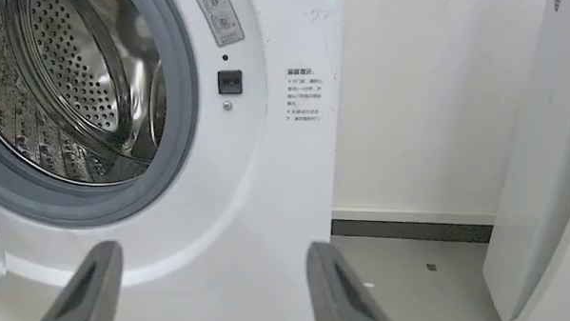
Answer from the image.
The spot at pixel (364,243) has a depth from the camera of 105.7 centimeters.
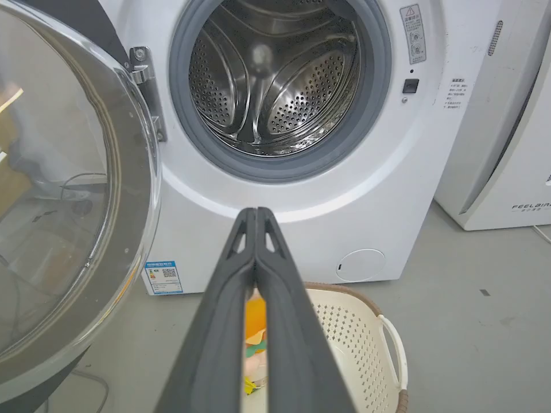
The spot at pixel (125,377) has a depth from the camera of 53.3 centimeters.
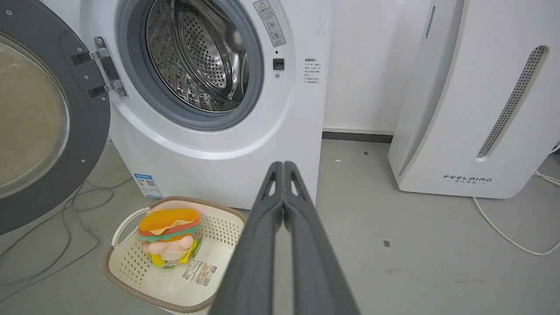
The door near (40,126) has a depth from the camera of 40.5 centimeters.
